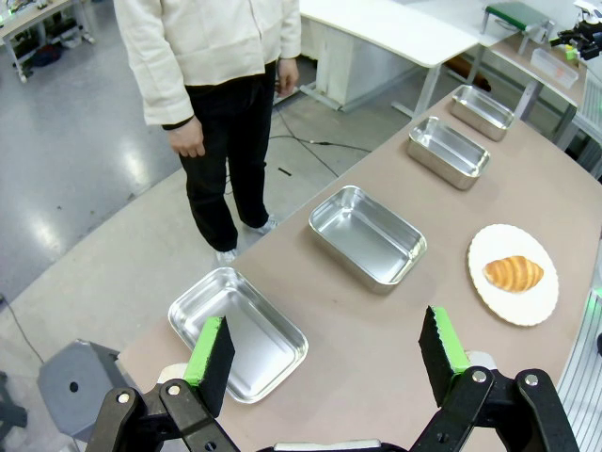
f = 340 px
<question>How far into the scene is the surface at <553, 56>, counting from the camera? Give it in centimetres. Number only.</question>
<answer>135.2</answer>
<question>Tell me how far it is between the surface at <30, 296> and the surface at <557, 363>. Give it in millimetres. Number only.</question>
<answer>2124</answer>
